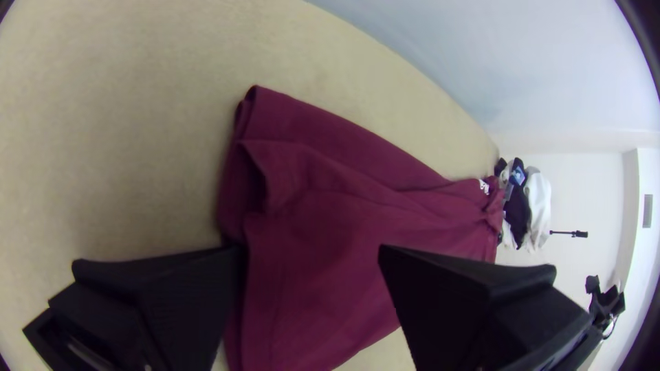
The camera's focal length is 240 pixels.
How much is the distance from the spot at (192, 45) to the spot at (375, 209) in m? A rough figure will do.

0.14

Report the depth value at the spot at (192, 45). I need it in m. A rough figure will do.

0.09

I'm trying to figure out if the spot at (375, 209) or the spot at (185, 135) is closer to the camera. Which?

spot at (185, 135)

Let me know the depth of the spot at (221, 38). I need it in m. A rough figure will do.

0.10

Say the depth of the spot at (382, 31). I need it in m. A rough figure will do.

0.33

